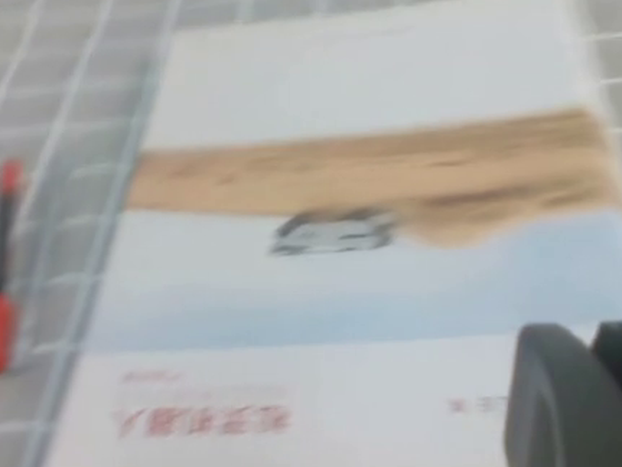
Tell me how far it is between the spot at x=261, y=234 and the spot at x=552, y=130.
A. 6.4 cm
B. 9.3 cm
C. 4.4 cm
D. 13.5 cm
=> D.
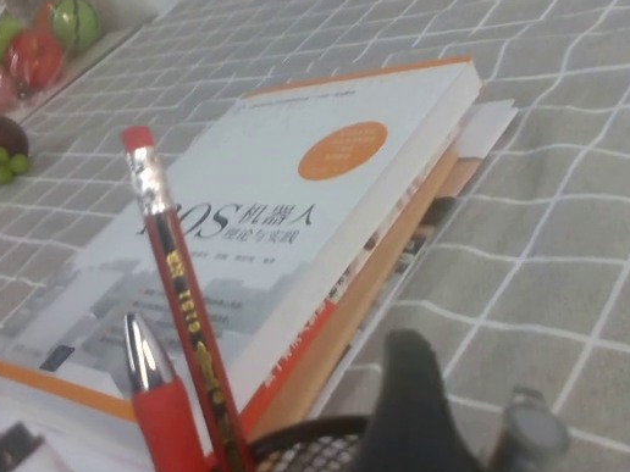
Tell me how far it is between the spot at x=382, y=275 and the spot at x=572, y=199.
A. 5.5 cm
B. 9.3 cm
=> B.
